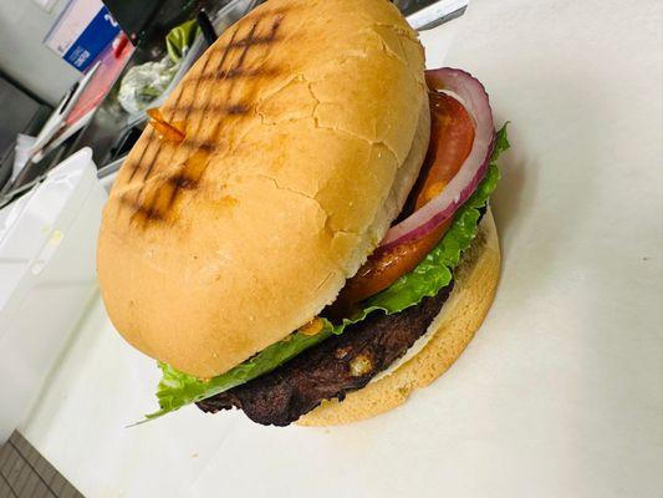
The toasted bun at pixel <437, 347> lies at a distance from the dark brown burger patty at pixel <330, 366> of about 4 cm.
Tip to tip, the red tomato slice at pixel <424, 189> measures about 8 cm.
